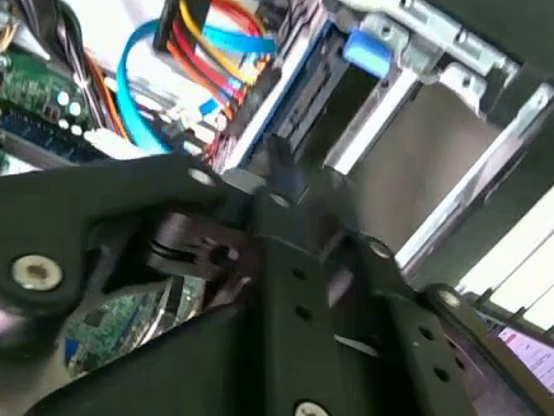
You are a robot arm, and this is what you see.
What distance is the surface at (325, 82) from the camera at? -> 18.7 cm.
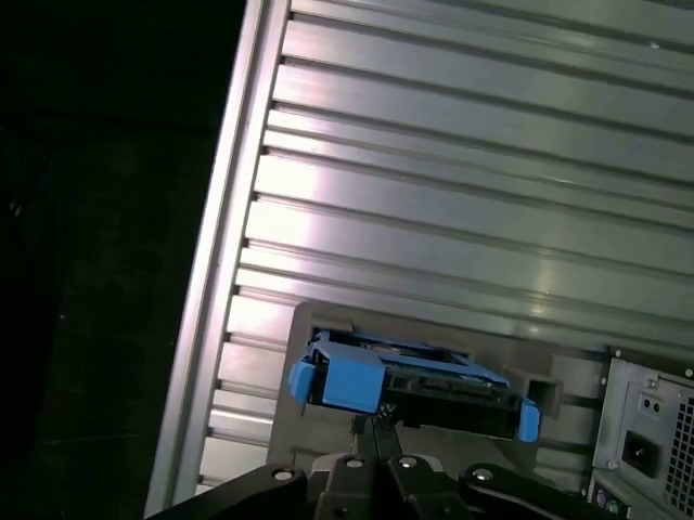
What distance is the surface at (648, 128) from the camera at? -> 36.7 cm.
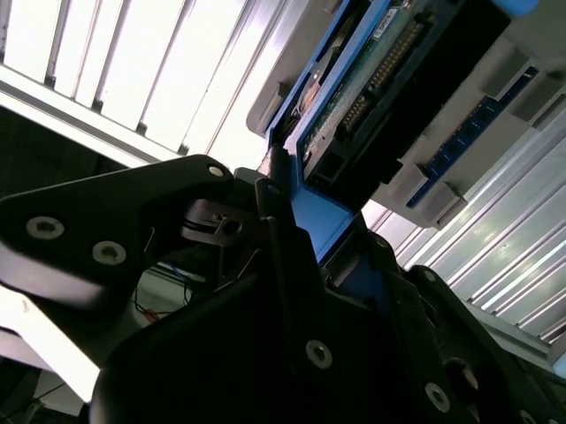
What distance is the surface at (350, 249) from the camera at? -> 13.0 cm.
